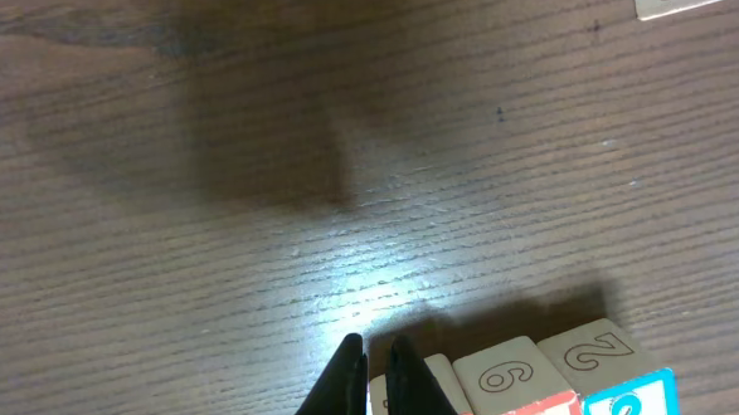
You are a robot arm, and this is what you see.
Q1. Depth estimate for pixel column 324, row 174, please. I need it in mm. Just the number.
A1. 126

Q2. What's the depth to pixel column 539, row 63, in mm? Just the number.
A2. 124

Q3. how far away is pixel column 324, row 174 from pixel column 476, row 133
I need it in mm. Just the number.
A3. 49

